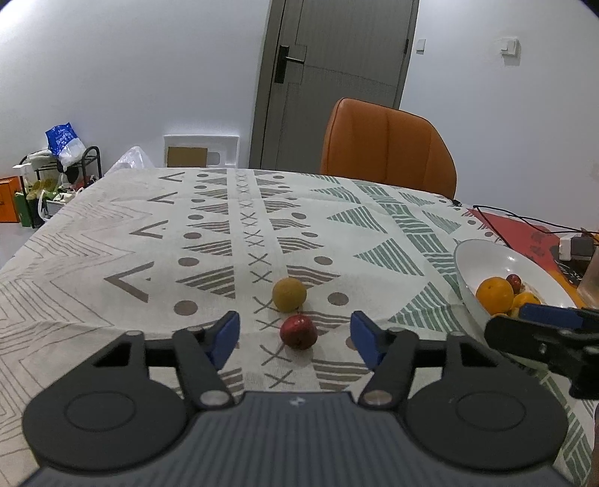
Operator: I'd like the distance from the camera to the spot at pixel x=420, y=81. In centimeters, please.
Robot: roughly 129.1 cm
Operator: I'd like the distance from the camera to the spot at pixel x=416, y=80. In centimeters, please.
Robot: roughly 133.6 cm
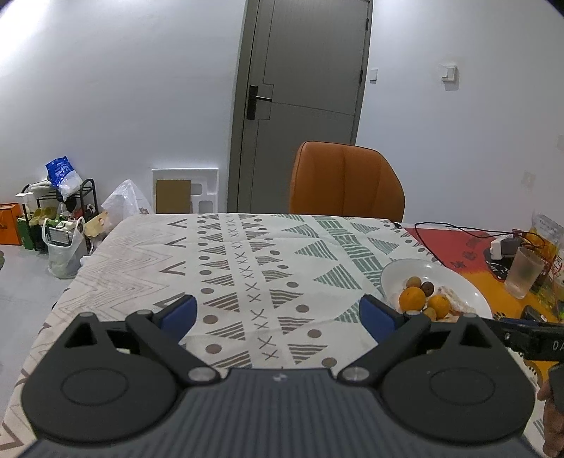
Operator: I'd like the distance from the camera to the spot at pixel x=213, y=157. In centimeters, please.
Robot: roughly 165.7 cm
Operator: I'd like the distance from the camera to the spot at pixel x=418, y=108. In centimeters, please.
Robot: roughly 112.4 cm
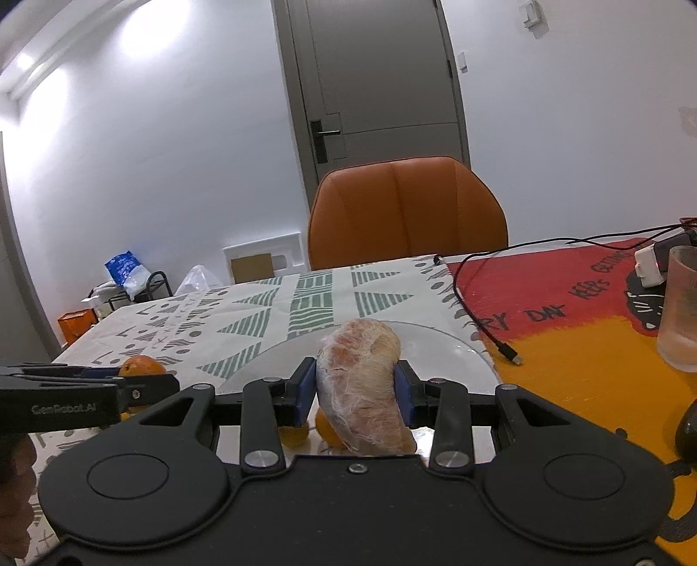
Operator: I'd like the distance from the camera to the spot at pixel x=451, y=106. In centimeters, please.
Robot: roughly 147.4 cm
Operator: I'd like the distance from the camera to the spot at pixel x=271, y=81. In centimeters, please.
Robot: roughly 140.6 cm
